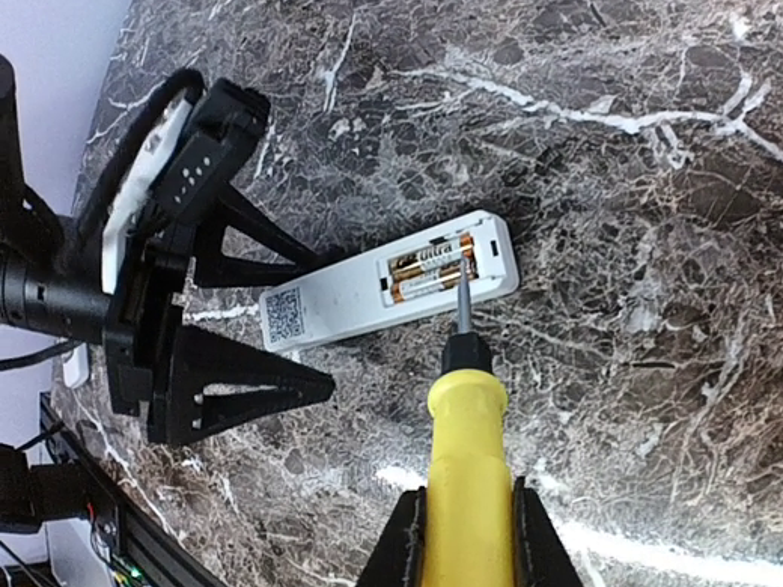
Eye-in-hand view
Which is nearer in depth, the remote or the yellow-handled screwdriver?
The yellow-handled screwdriver.
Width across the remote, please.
37 millimetres.
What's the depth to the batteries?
229 millimetres.
